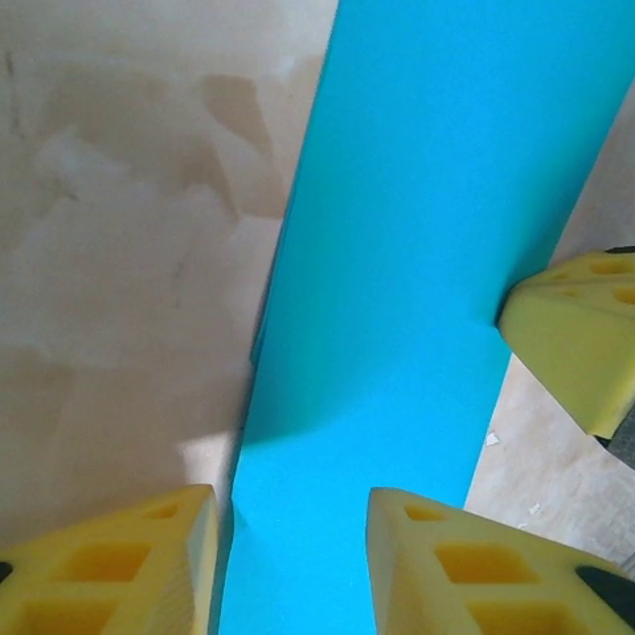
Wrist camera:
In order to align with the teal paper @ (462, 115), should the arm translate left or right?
right
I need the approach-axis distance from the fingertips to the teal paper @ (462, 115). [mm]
45 mm
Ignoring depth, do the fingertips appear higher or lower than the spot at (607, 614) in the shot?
higher
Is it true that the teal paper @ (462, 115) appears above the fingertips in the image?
yes
